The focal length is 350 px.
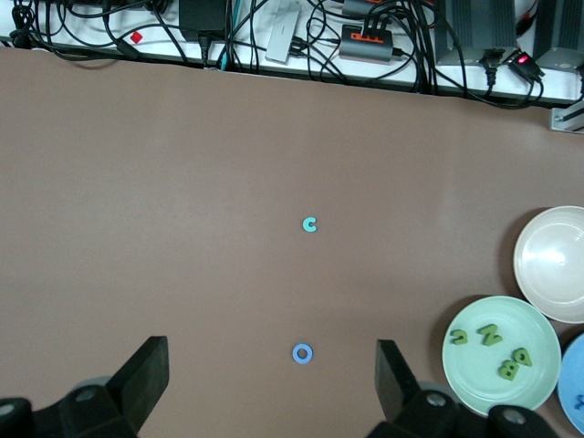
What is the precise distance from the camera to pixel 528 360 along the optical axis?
58.8 cm

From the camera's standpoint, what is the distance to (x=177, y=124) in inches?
24.59

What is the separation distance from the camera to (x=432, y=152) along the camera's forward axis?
628mm

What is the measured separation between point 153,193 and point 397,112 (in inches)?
17.90

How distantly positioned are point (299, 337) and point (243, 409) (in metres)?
0.153

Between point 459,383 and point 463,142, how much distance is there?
16.34 inches

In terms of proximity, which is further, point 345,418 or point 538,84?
point 538,84

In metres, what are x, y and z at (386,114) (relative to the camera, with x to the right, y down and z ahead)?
(0.164, -0.194, 0.631)

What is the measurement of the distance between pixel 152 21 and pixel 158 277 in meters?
0.465

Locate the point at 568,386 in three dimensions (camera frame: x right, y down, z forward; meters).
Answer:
(0.462, 0.276, 0.593)

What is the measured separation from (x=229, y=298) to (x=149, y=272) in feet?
0.478

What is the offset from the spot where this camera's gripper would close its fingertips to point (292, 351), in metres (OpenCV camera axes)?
(0.006, 0.157, 0.436)

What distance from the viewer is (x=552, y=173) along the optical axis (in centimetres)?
62.9

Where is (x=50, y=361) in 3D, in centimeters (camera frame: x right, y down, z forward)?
(-41.3, 23.5, 59.3)

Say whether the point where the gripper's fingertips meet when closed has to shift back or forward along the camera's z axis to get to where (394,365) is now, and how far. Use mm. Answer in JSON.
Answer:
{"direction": "back", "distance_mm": 39}

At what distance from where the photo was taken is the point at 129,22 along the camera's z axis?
0.641 meters

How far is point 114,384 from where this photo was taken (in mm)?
115

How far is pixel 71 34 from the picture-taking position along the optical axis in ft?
2.077

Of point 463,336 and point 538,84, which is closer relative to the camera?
point 463,336

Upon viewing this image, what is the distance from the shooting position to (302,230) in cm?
61.5

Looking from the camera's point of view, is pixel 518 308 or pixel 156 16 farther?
pixel 156 16

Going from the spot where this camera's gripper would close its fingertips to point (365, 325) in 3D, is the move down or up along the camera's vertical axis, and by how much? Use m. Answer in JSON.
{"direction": "down", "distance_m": 0.113}

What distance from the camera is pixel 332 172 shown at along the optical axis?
62.3cm

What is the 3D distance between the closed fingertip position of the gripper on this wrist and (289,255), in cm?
44.7

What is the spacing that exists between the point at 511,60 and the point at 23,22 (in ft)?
2.910
